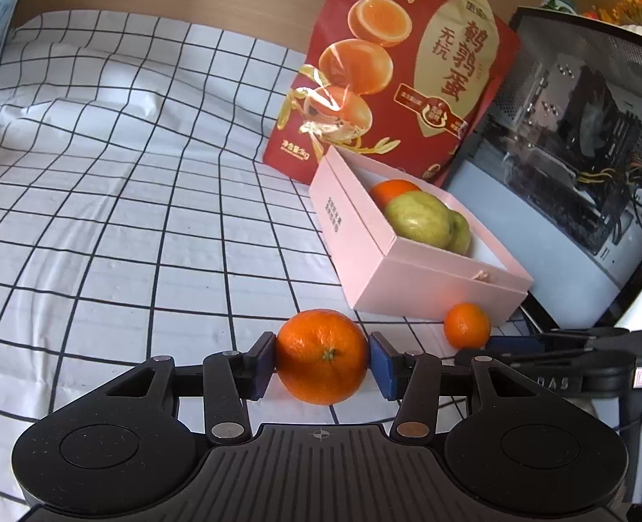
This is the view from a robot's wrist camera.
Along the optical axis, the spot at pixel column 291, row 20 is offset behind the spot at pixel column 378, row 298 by 0.107m.
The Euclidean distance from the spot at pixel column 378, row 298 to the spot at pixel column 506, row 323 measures 0.207m.
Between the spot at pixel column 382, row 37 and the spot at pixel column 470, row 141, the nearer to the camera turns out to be the spot at pixel column 382, row 37.
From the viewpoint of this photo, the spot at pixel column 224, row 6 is 0.299m away.
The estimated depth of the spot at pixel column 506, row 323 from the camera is 0.323m.
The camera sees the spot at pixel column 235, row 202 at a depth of 0.292m.
